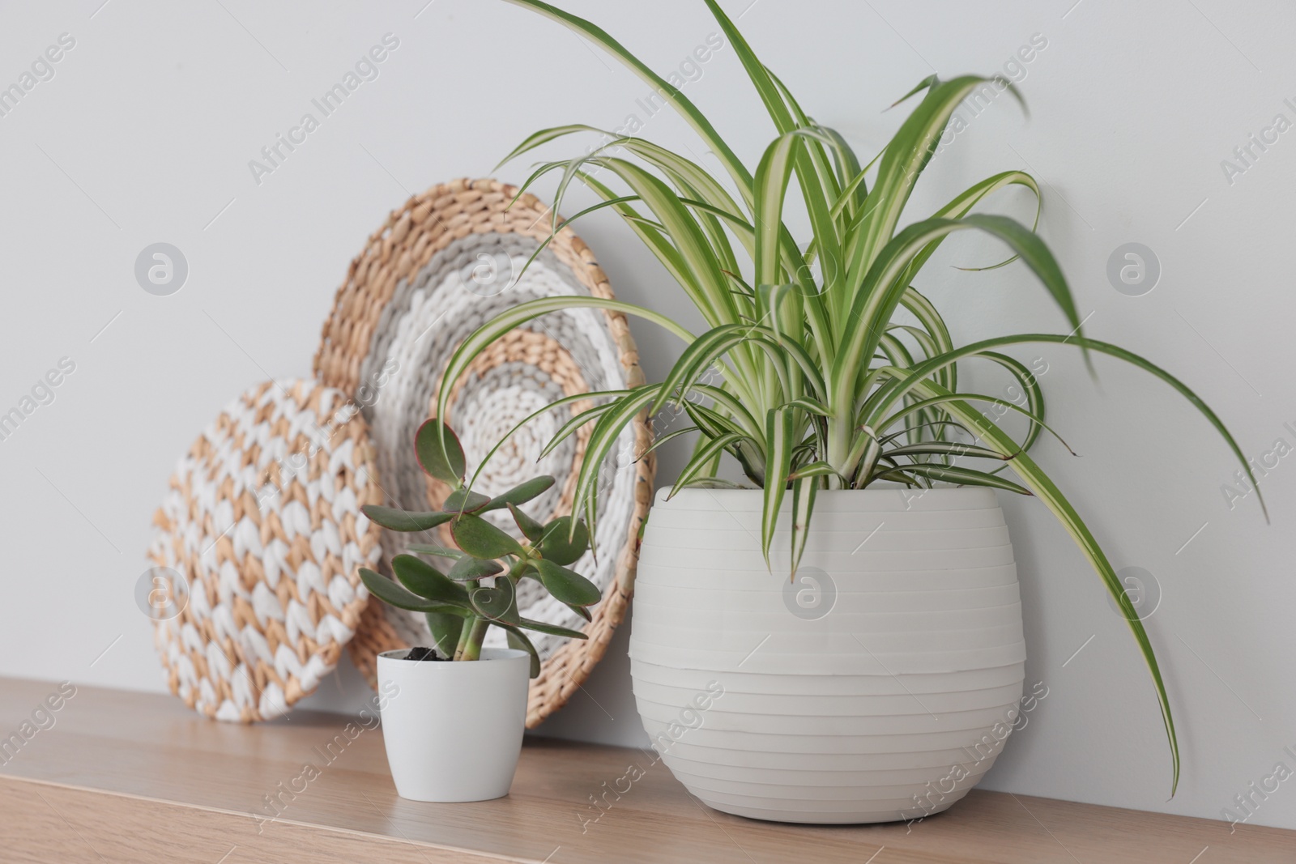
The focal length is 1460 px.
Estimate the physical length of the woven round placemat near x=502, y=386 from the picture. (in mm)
303
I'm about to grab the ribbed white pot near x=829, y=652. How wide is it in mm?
167
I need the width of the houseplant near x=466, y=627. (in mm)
106
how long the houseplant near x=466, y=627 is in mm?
170
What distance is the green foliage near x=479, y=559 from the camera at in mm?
688
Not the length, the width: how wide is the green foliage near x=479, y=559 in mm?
122
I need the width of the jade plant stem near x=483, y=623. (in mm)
7
